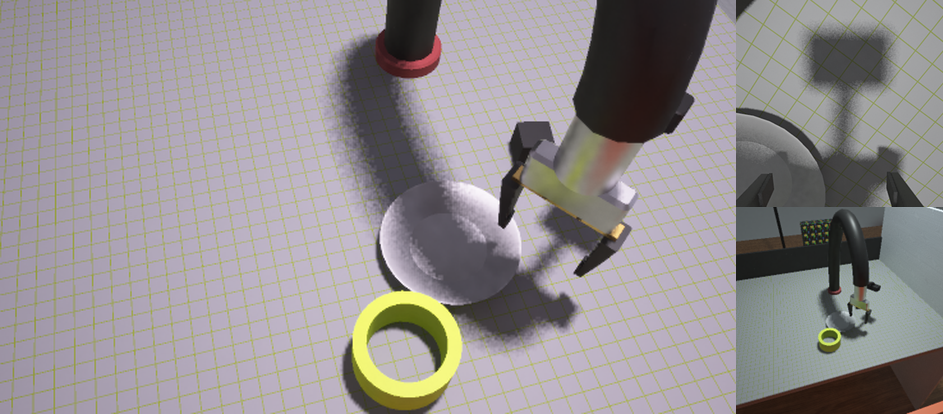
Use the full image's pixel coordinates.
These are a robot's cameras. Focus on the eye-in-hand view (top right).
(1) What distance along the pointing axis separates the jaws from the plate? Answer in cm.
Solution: 4.6 cm
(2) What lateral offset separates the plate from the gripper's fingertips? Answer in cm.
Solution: Left: 7.8 cm
